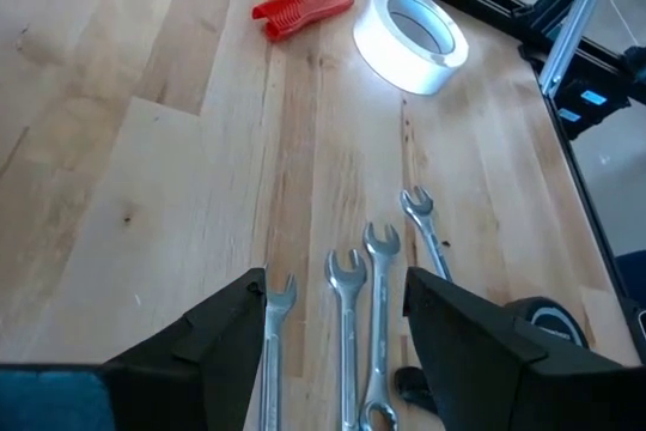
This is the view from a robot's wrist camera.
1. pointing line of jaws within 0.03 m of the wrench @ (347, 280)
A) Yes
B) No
B) No
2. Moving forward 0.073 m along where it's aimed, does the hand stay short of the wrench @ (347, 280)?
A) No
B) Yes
B) Yes
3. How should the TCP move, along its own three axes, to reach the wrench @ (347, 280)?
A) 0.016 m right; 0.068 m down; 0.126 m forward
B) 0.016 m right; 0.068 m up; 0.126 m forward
A) 0.016 m right; 0.068 m down; 0.126 m forward
